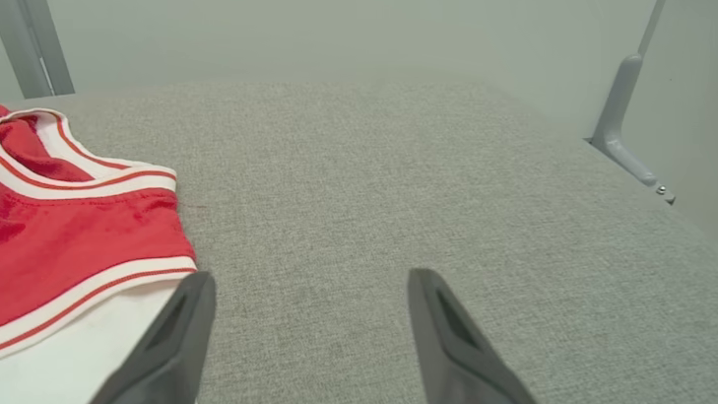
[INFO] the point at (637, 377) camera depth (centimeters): 20.9
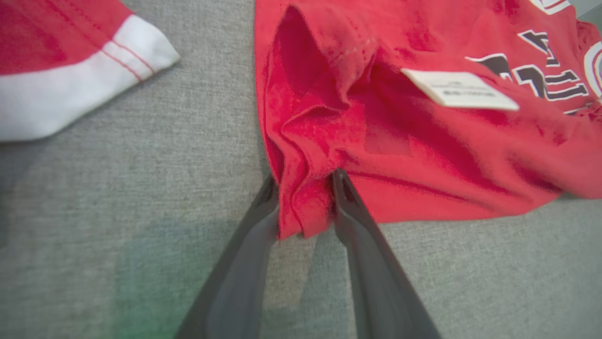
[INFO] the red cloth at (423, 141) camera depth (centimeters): 12.2
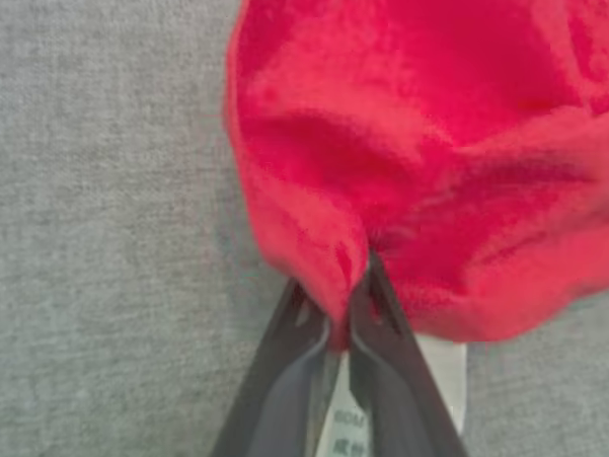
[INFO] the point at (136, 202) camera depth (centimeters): 10.1
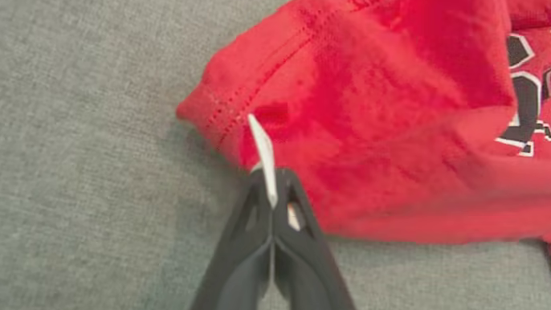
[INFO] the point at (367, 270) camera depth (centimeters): 15.8
